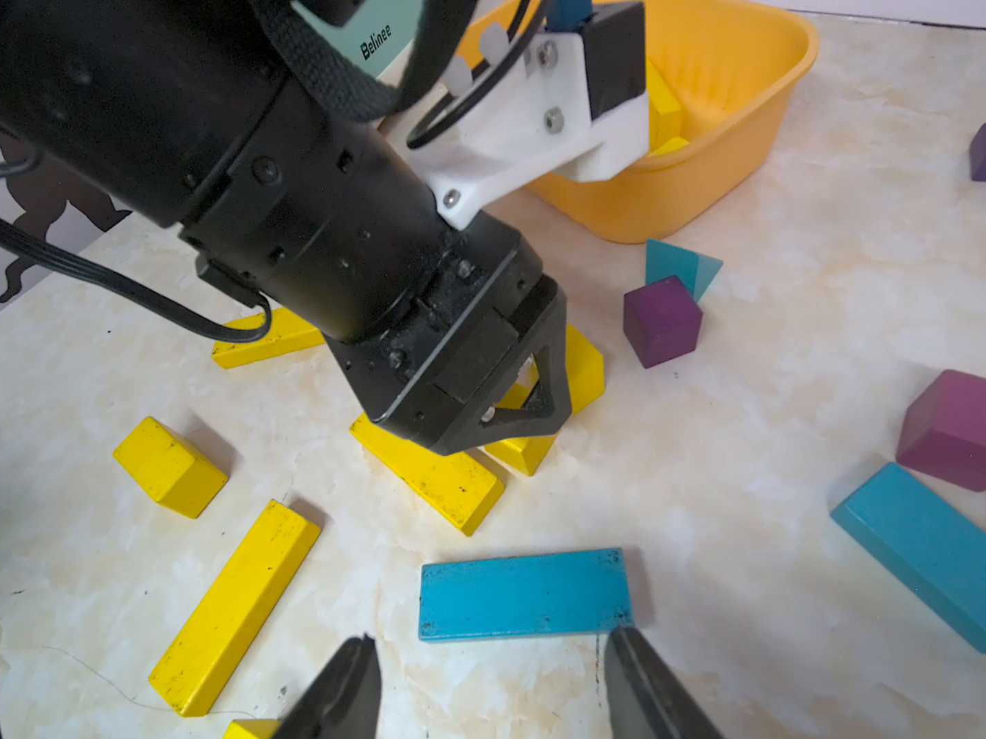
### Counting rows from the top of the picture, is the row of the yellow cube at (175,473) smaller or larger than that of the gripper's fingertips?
Smaller

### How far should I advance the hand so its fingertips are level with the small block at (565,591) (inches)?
Approx. 3.0 inches

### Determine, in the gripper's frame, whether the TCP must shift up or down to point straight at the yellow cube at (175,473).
Down

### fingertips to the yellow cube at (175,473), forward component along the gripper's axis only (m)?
Approx. 0.148 metres

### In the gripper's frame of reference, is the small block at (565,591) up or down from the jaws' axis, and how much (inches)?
Down by 2.6 inches

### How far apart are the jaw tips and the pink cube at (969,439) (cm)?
Approx. 20.0 centimetres

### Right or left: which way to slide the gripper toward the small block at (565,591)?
Right

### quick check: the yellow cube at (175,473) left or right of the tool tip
Left

